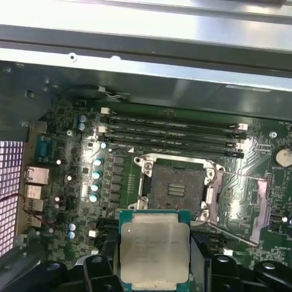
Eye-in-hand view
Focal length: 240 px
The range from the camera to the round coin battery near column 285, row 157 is 267 mm.
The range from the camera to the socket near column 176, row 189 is 273 mm.
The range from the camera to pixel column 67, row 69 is 136 mm.
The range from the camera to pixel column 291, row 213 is 273 mm.
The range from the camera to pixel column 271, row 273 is 101 mm.
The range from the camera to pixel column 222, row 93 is 191 mm.
